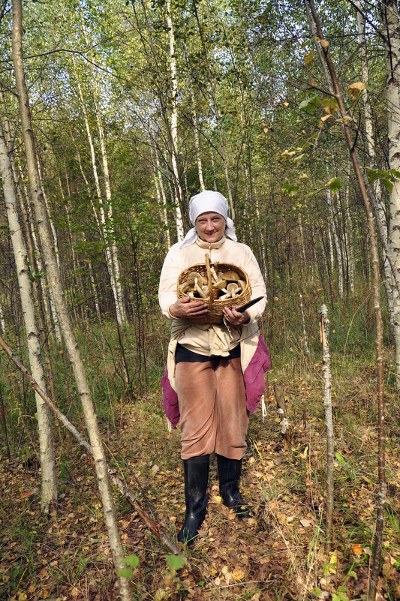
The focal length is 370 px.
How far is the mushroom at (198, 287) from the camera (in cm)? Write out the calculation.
Opposite edges: (194, 278), (205, 299)
Physical size ≈ 14.6 cm
Apparent size = √((205 − 194)² + (299 − 278)²) = 24 px
Distance = focal length × physical size ÷ apparent size = 370 × 14.6 ÷ 24 = 225.1 cm
